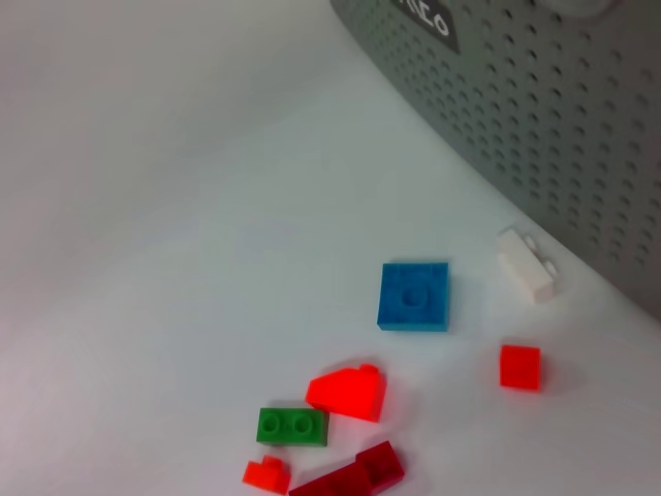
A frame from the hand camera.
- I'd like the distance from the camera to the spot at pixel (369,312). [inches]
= 12.2
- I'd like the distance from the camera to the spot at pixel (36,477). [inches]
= 12.9
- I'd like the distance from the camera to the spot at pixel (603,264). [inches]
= 10.4
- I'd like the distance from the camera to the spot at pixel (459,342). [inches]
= 11.4
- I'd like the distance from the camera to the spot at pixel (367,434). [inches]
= 11.2
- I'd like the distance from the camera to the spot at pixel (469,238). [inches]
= 12.2
